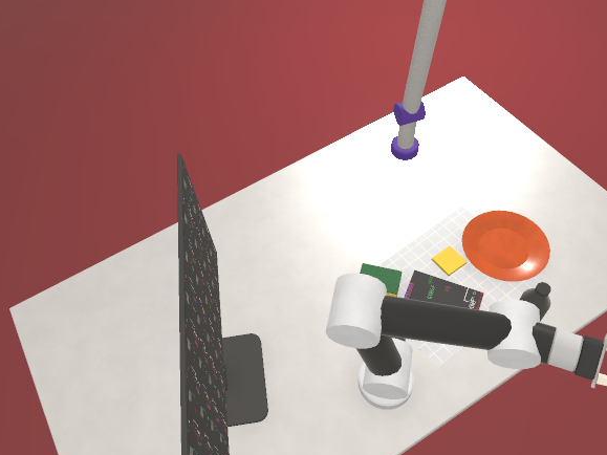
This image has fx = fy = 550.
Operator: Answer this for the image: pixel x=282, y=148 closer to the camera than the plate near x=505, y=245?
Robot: No
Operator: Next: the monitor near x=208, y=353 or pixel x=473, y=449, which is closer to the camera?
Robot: monitor near x=208, y=353
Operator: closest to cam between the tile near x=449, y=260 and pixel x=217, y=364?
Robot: pixel x=217, y=364
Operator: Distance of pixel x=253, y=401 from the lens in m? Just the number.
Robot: 1.28
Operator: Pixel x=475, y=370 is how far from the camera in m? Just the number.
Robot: 1.30
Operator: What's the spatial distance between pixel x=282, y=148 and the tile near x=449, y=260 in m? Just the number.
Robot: 1.28
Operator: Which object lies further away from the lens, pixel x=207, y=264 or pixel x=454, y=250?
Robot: pixel x=454, y=250
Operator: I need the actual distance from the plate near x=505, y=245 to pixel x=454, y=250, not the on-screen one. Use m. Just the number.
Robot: 0.14
